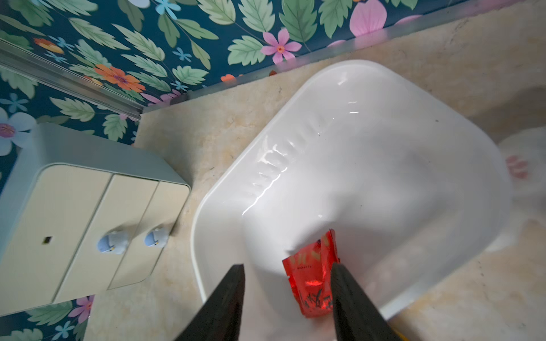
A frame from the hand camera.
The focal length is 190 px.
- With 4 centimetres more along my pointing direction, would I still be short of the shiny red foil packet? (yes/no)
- Yes
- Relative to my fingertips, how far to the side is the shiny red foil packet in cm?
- 2.5 centimetres right
